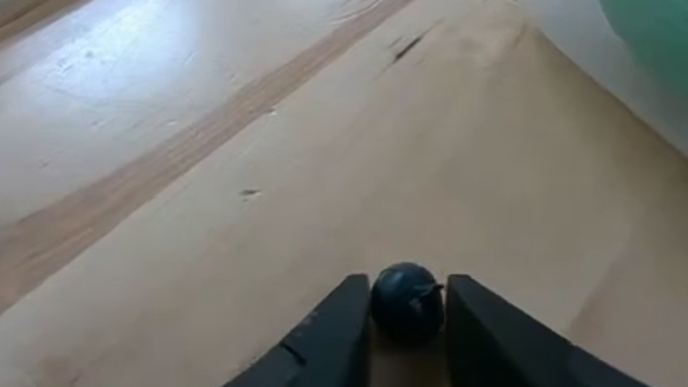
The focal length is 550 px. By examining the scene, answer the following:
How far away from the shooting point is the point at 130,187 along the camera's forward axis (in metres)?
0.132

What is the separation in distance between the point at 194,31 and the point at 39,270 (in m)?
0.079

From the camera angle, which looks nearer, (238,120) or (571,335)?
(571,335)

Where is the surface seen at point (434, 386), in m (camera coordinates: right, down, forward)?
(0.018, 0.038, 0.105)

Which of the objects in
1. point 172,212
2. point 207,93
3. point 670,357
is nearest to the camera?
point 670,357

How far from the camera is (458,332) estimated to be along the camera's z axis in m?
0.091

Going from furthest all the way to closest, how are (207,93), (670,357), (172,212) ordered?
1. (207,93)
2. (172,212)
3. (670,357)

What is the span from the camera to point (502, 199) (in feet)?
0.421

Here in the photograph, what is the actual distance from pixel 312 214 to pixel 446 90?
0.052m

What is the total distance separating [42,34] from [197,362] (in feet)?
0.364

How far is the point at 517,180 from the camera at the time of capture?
131 mm

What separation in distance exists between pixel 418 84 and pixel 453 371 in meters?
0.082

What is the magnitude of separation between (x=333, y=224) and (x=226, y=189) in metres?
0.027

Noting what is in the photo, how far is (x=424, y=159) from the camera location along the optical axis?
0.444 feet

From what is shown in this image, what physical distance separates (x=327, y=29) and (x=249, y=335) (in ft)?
0.304

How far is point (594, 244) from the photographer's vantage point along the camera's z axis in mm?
121

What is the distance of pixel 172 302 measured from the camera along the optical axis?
0.380ft

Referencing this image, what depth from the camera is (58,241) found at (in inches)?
4.89

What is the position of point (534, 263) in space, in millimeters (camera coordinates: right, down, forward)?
(42, 16, 119)

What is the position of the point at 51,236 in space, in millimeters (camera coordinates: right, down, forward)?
(-66, 10, 125)

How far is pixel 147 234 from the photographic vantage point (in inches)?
4.91

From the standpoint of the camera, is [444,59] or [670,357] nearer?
[670,357]
